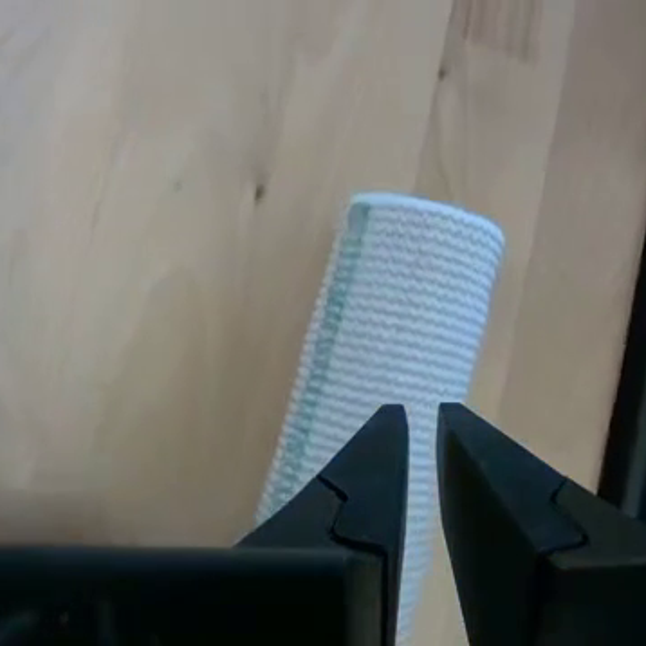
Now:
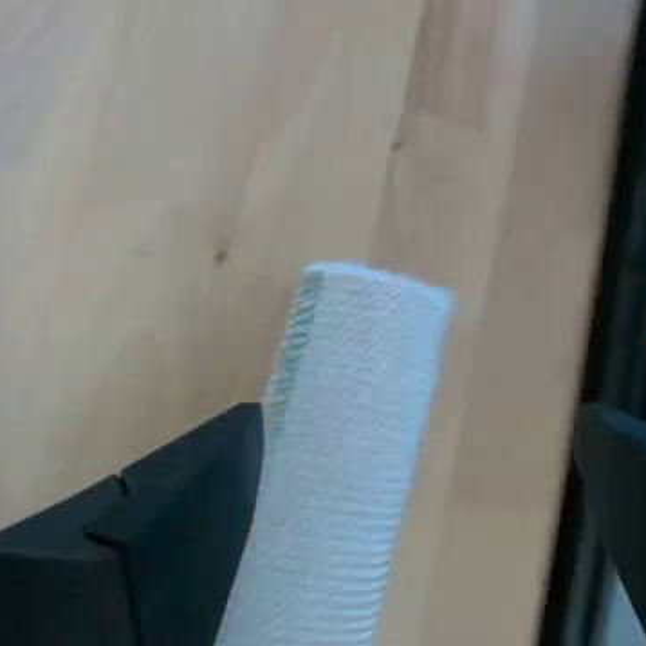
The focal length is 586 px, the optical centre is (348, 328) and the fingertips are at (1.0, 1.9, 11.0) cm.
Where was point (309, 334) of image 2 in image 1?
[356, 267]
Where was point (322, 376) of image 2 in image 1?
[371, 310]
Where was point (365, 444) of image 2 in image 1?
[417, 379]
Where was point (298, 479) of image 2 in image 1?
[349, 414]
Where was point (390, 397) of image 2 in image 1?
[444, 330]
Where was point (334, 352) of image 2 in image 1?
[384, 285]
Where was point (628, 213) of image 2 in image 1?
out of view
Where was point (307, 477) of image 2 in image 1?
[358, 412]
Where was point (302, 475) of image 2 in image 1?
[352, 410]
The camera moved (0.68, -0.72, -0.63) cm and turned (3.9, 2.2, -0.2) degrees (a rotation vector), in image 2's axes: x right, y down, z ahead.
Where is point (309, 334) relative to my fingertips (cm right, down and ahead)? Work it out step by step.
Same point in image 1: (356, 267)
Lens distortion: small
Corrected for the turn = (356, 267) rotated by (-3.9, -2.2, 0.2) degrees = (334, 307)
Disparity in y = 307 - 334 = -27 px
Pixels from centre = 307 - 328 = -21 px
Depth = (focal length * move down - pixels from centre * move ahead) / disparity = (586 * (-0.72) - (-21) * (-0.63)) / (-27) = (-421.92 - 13.23) / (-27) = -435.15 / (-27) = 16.1 cm
Right of the camera = (x - centre x) * depth / focal length = (309 - 348) * 16.1 / 586 = -1.1 cm
Down from the camera = (y - centre y) * depth / focal length = (334 - 328) * 16.1 / 586 = 0.2 cm
Offset = (right, down, depth) - fingertips = (-1.1, 0.2, 16.1) - (1.0, 1.9, 11.0) = (-2.1, -1.7, 5.1) cm
Would closing now pinch that exact spot? no
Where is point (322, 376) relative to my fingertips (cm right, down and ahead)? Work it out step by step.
Same point in image 1: (371, 310)
Lens distortion: small
Corrected for the turn = (371, 310) rotated by (-3.9, -2.2, 0.2) degrees = (348, 350)
Disparity in x = 348 - 322 = 26 px
Pixels from centre = 348 - 348 = 0 px
Depth = (focal length * move right - pixels from centre * move ahead) / disparity = (586 * 0.68 - 0 * (-0.63)) / 26 = (398.48 - 0) / 26 = 398.48 / 26 = 15.3 cm
Right of the camera = (x - centre x) * depth / focal length = (322 - 348) * 15.3 / 586 = -0.7 cm
Down from the camera = (y - centre y) * depth / focal length = (376 - 328) * 15.3 / 586 = 1.3 cm
Offset = (right, down, depth) - fingertips = (-0.7, 1.3, 15.3) - (1.0, 1.9, 11.0) = (-1.7, -0.6, 4.3) cm
Would closing now pinch that exact spot? no
